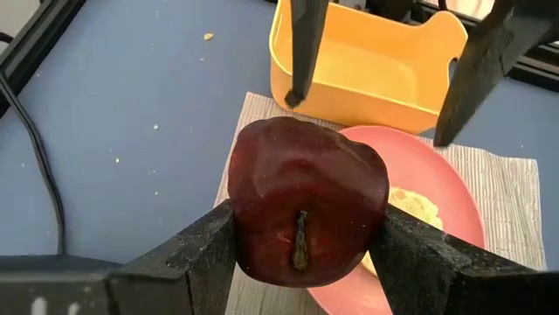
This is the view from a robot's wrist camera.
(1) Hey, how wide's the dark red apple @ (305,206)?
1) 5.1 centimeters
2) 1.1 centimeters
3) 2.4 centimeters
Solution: 1)
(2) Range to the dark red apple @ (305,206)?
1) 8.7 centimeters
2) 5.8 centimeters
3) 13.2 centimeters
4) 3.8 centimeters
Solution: 1)
